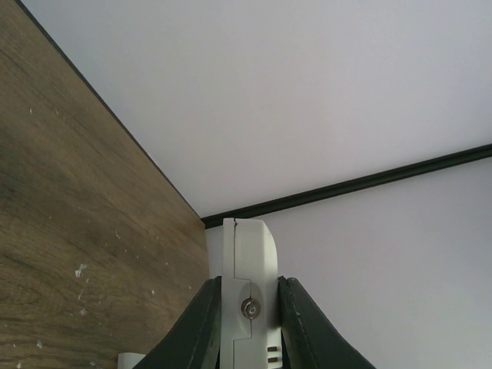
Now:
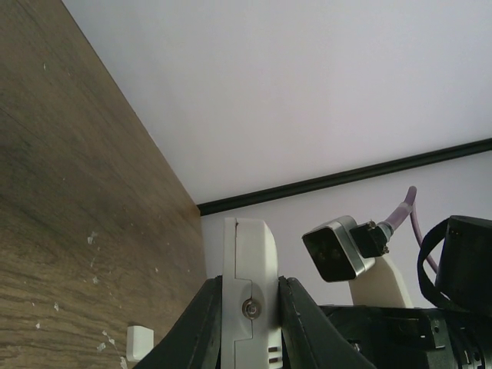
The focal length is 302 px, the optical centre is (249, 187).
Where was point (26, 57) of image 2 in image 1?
[11, 105]
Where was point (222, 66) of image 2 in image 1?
[213, 88]
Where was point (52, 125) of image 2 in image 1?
[38, 167]
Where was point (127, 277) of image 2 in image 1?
[120, 303]
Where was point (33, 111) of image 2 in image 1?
[17, 156]
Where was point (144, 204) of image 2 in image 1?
[140, 227]
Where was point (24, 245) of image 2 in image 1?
[6, 289]
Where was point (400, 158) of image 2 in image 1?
[406, 165]
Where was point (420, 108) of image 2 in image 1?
[421, 115]
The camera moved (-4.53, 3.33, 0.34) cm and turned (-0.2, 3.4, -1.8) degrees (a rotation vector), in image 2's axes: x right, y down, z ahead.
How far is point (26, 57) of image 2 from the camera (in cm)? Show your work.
Match in image 1: (11, 105)
Lens distortion: small
Corrected for the turn = (11, 105) rotated by (0.2, -3.4, 1.8) degrees = (-17, 92)
Disparity in x = -17 − 26 = -43 px
Pixels from centre = -17 − 249 = -266 px
Depth = (focal length × move right − pixels from centre × move ahead) ÷ disparity = (302 × (-4.53) − (-266) × 0.34) ÷ (-43) = (-1368.06 − (-90.44)) ÷ (-43) = -1277.62 ÷ (-43) = 29.7 cm
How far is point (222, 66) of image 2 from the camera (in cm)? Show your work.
Match in image 1: (213, 88)
Lens distortion: small
Corrected for the turn = (213, 88) rotated by (0.2, -3.4, 1.8) degrees = (198, 85)
Disparity in x = 198 − 222 = -24 px
Pixels from centre = 198 − 249 = -51 px
Depth = (focal length × move right − pixels from centre × move ahead) ÷ disparity = (302 × (-4.53) − (-51) × 0.34) ÷ (-24) = (-1368.06 − (-17.34)) ÷ (-24) = -1350.72 ÷ (-24) = 56.3 cm
